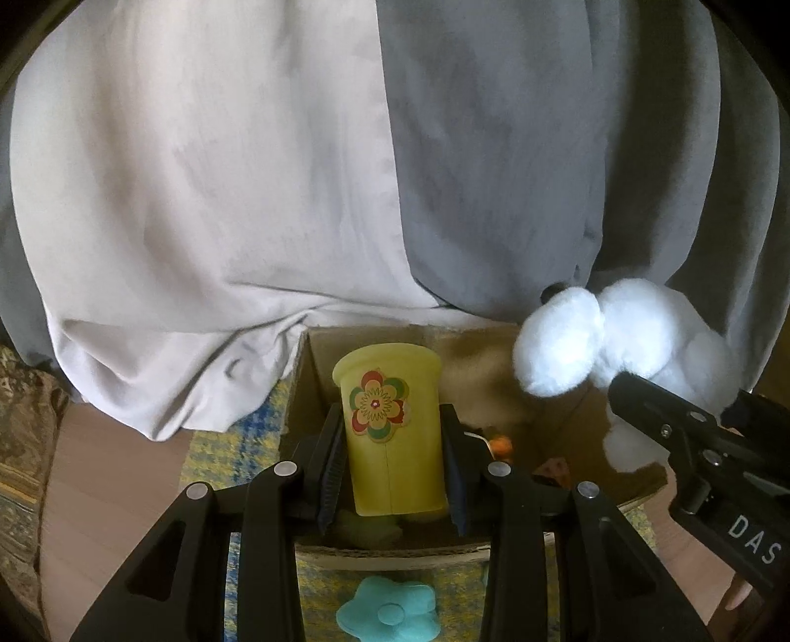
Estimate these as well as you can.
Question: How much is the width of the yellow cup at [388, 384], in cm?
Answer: Just about 3.1 cm.

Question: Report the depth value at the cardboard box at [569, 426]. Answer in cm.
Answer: Roughly 24.2 cm from the viewpoint.

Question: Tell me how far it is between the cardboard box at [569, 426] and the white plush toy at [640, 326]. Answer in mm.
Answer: I get 187 mm.

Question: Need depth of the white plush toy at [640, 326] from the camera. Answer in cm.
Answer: 9.2 cm.

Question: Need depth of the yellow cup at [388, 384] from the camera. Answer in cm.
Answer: The depth is 9.6 cm.

